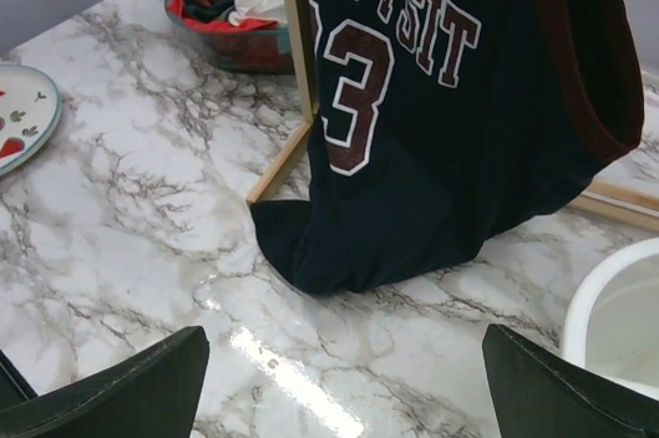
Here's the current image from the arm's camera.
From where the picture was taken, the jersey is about 0.336 m away.
